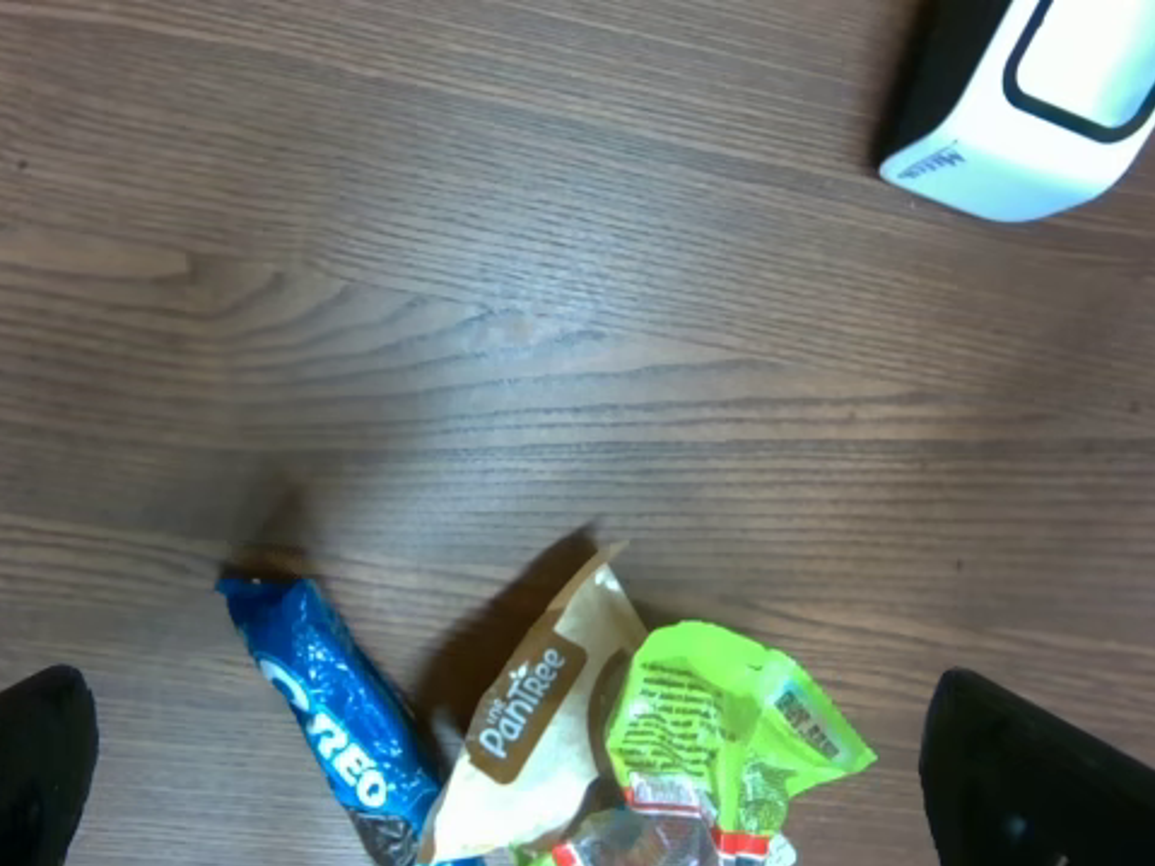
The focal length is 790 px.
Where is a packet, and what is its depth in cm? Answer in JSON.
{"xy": [353, 715], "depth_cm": 32.9}
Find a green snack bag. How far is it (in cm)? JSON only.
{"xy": [726, 727], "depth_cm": 31.0}
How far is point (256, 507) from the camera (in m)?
0.35
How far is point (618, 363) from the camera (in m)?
0.37
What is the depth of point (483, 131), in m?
0.35
